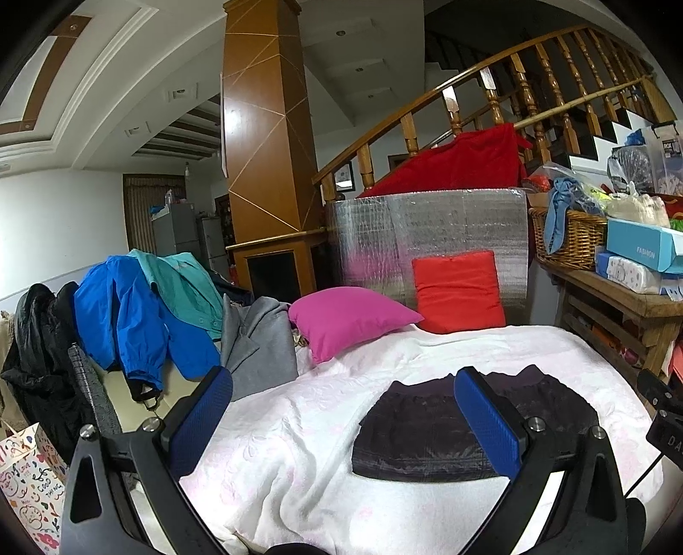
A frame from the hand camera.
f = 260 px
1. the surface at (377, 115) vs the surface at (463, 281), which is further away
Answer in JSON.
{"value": "surface at (377, 115)"}
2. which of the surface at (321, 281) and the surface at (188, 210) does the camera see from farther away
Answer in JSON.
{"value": "surface at (188, 210)"}
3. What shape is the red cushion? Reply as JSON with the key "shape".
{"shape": "square"}
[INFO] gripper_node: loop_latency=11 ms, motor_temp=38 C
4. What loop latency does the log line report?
11 ms
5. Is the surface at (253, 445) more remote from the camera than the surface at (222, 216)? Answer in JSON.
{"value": false}
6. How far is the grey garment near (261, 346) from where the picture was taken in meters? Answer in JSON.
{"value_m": 0.89}
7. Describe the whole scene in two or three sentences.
The view is of a home interior with a white-covered bed holding a dark garment, a pink pillow and a red cushion. Jackets and other clothes are piled on the left, and a wooden table with a wicker basket and boxes stands on the right. Behind the bed are a brown pillar and a staircase with a wooden railing, and black gripper arms with blue pads reach in from the bottom.
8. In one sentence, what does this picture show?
A two-armed gripper reaches over a bed covered with a white blanket, where a dark garment is laid out, in a room with a wooden staircase behind.
